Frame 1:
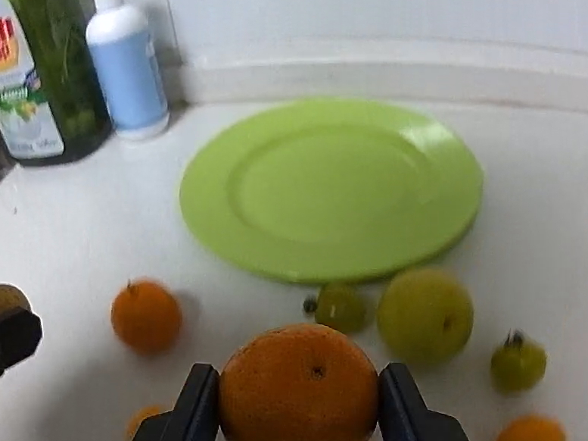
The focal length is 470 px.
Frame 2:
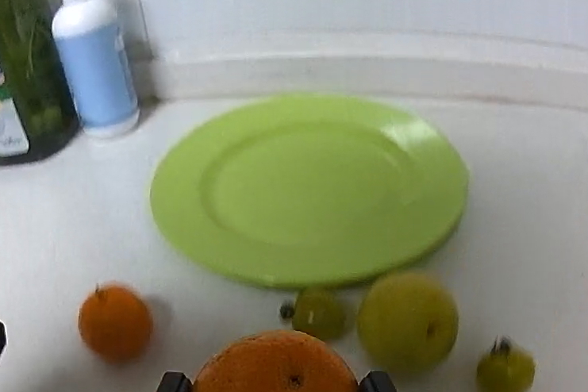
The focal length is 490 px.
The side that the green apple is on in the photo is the right.
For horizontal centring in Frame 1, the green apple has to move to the left.
